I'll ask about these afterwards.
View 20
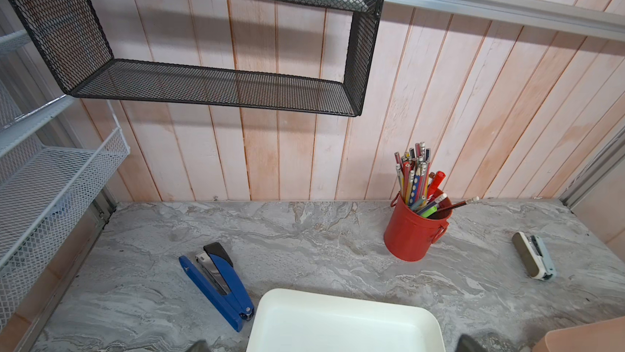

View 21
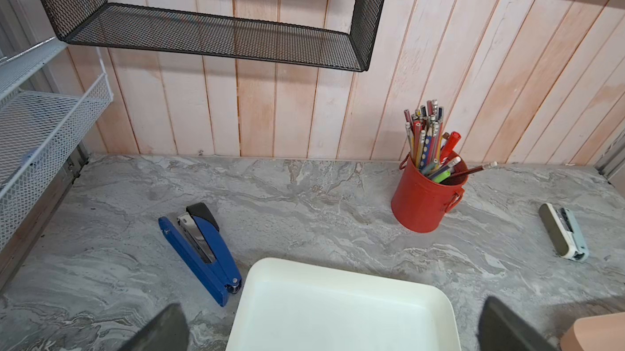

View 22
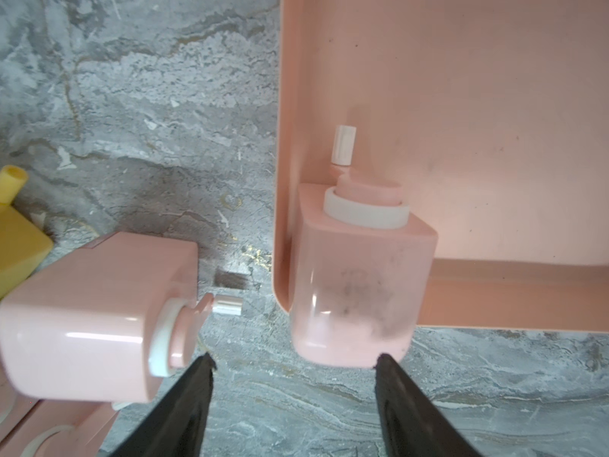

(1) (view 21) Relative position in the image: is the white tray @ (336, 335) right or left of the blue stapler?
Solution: right
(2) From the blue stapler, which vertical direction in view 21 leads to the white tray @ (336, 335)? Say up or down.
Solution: down
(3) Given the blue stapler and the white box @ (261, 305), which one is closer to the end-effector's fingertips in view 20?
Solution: white box
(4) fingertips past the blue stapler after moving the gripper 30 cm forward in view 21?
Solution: yes
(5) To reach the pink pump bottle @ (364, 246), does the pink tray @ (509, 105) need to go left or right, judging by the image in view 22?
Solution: left
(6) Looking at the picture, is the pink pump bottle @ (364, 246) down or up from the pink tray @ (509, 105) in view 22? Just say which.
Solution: down
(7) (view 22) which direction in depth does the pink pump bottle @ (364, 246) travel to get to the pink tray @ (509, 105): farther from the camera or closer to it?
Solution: farther
